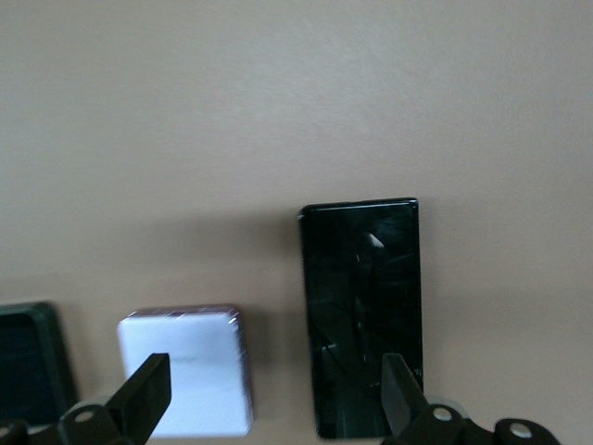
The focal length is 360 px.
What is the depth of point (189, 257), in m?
0.225
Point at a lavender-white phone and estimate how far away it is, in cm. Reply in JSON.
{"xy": [185, 371], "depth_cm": 22.4}
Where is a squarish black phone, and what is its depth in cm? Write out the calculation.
Location: (29, 362)
Edges: (38, 302), (38, 425)
Size in pixels = 425 - 302 = 123 px
Actual size: about 8.2 cm
Depth = focal length * actual size / size in pixels = 360 * 8.2 / 123 = 24.0 cm
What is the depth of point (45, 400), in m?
0.231
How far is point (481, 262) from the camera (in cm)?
22.0
